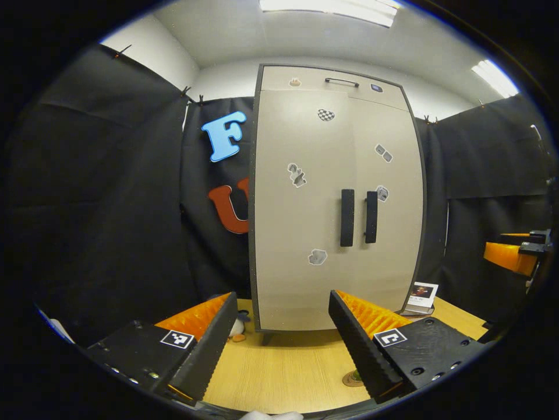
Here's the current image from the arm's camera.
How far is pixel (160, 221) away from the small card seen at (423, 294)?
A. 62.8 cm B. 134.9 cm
B
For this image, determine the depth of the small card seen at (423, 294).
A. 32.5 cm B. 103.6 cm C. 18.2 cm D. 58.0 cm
D
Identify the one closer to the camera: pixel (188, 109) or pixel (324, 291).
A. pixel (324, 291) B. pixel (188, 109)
A
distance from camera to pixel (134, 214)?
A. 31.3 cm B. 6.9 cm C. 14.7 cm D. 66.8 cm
D
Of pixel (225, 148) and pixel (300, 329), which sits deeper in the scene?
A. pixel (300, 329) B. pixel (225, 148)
B
